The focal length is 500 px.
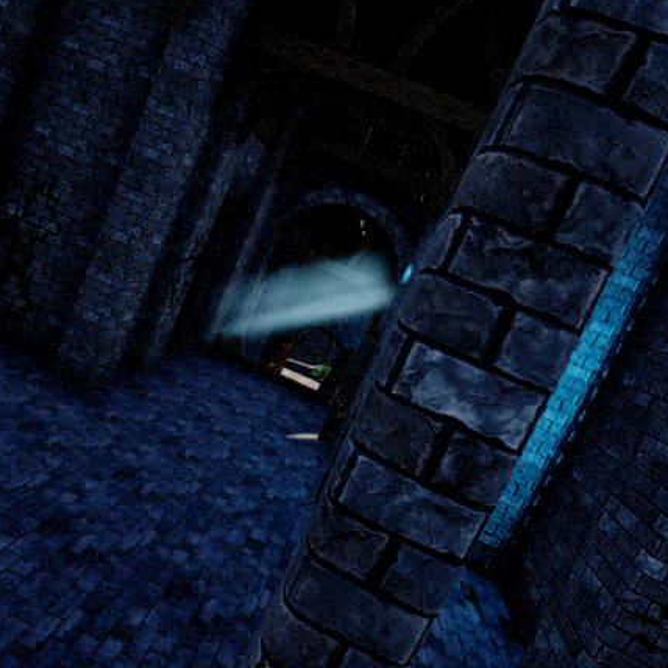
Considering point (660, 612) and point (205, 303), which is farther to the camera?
point (205, 303)

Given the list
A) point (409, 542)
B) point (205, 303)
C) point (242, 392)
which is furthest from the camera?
point (205, 303)

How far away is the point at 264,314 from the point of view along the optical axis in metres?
23.4

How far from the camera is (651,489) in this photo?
5243mm

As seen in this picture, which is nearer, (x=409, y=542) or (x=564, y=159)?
(x=564, y=159)

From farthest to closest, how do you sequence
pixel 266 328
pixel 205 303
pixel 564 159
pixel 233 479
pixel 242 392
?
pixel 266 328 → pixel 205 303 → pixel 242 392 → pixel 233 479 → pixel 564 159

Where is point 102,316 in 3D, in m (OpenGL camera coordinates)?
(-4.07, 0.31, -8.43)

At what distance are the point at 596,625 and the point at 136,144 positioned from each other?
894 cm

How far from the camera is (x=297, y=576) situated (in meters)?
1.72

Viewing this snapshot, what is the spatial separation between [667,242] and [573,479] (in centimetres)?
383

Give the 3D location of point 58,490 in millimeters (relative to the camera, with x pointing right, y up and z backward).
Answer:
(-3288, -1863, -5713)

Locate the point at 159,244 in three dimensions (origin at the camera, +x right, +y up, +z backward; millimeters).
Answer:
(-3199, 1637, -8874)

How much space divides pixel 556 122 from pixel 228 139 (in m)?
9.46

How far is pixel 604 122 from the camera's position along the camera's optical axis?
1.47 meters

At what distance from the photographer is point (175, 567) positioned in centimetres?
541

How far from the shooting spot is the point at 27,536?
485 cm

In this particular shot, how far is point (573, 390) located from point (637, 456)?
8.53ft

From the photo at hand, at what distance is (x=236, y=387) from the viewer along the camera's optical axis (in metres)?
12.5

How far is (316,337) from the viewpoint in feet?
161

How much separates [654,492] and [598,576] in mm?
1067

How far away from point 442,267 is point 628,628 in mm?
5073

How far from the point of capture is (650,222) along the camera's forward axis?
790 centimetres

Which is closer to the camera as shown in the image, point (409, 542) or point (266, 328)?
point (409, 542)
